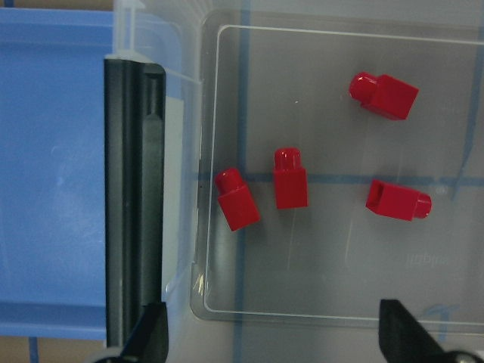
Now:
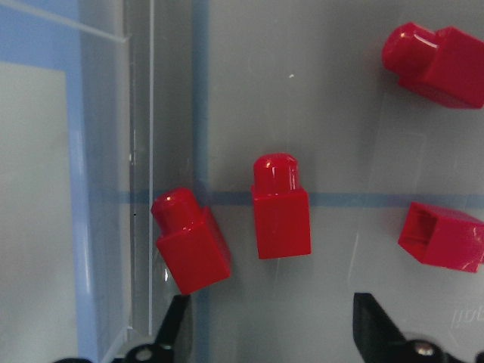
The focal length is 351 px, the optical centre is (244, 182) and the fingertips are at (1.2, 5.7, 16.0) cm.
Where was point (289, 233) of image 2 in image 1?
[295, 192]
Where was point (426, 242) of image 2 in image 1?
[378, 201]
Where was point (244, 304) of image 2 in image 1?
[267, 245]
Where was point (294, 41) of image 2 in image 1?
[298, 82]
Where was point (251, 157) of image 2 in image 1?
[272, 151]
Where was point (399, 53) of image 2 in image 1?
[357, 88]
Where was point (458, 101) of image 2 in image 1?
[393, 115]
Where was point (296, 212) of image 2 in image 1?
[299, 180]
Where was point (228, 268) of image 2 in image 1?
[258, 215]
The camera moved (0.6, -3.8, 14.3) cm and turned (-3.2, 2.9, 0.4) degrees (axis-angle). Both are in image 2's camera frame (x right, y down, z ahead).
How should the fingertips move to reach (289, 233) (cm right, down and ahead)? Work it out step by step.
In image 1: (295, 192)
Lens distortion: small
Without the rotation = (295, 192) rotated by (3.2, -2.9, -0.4) degrees = (277, 172)
Disparity in y = 172 - 233 = -61 px
Pixels from centre = 172 - 182 = -10 px
Depth = (focal length · move down - pixels from centre · move ahead) / disparity = (351 · (-3.8) - (-10) · 14.3) / (-61) = (-1333.8 - (-143)) / (-61) = -1190.8 / (-61) = 19.5 cm
Right of the camera = (x - centre x) · depth / focal length = (289 - 244) · 19.5 / 351 = 2.5 cm
Down from the camera = (y - centre y) · depth / focal length = (233 - 182) · 19.5 / 351 = 2.8 cm
From the fingertips = (right, down, depth) - fingertips = (2.5, 2.8, 19.5) - (1.2, 5.7, 16.0) = (1.3, -2.9, 3.5) cm
Between the fingers? no
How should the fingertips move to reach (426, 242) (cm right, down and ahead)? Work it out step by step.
In image 1: (378, 201)
Lens distortion: small
Without the rotation = (378, 201) rotated by (3.2, -2.9, -0.4) degrees = (358, 180)
Disparity in x = 358 - 426 = -68 px
Pixels from centre = 358 - 244 = 114 px
Depth = (focal length · move right - pixels from centre · move ahead) / disparity = (351 · 0.6 - 114 · 14.3) / (-68) = (210.6 - 1630.2) / (-68) = -1419.6 / (-68) = 20.9 cm
Right of the camera = (x - centre x) · depth / focal length = (426 - 244) · 20.9 / 351 = 10.8 cm
Down from the camera = (y - centre y) · depth / focal length = (242 - 182) · 20.9 / 351 = 3.6 cm
From the fingertips = (right, down, depth) - fingertips = (10.8, 3.6, 20.9) - (1.2, 5.7, 16.0) = (9.6, -2.1, 4.9) cm
Between the fingers? no
